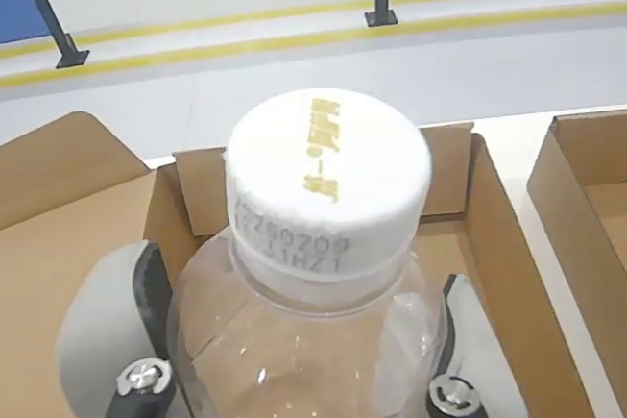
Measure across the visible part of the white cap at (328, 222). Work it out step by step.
Actual size ≈ 4.1 cm
Opposite edges: (328, 89), (328, 302)
Apparent size = 302 − 89 = 213 px
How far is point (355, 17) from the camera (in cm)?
211.0
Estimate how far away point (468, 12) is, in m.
2.024
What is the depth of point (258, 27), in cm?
214.0
